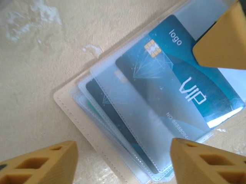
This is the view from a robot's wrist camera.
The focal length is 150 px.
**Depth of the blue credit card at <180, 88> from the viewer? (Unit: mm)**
109 millimetres

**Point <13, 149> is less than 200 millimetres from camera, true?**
yep

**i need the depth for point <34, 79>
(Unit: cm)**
11.3 centimetres

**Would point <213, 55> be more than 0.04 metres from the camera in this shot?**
yep

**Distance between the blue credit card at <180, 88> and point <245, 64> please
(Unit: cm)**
4.1 centimetres

